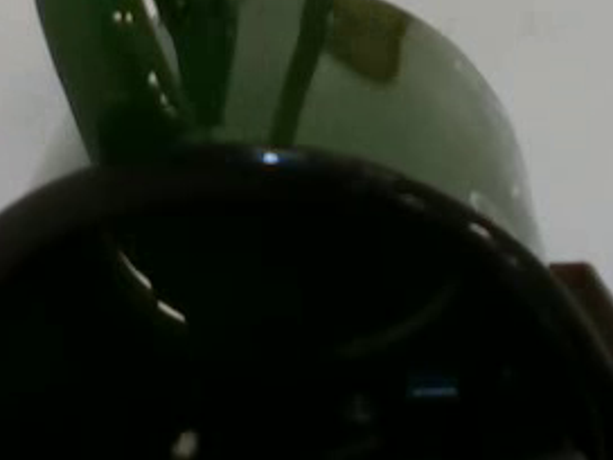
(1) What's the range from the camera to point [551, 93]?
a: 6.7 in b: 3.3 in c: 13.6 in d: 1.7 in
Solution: c
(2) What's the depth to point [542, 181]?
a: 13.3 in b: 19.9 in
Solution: a
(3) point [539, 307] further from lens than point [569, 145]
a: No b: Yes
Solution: a
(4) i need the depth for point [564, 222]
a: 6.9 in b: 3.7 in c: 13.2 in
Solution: c
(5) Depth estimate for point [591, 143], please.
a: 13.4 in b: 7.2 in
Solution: a
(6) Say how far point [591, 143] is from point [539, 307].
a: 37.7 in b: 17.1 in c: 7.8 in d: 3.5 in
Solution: c
